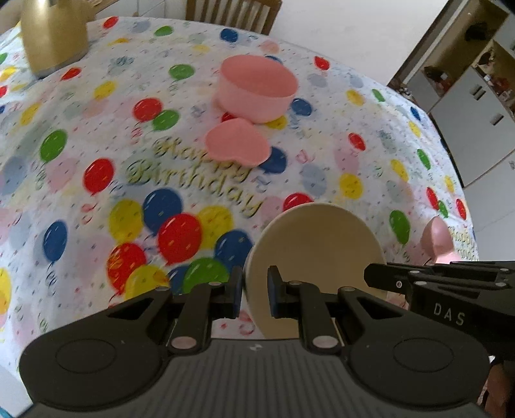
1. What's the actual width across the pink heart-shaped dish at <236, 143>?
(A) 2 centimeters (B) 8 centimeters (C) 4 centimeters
B
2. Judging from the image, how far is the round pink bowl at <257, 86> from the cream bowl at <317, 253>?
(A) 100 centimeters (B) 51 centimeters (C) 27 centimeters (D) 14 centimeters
C
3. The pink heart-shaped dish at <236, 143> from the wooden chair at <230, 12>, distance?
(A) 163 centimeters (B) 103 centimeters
B
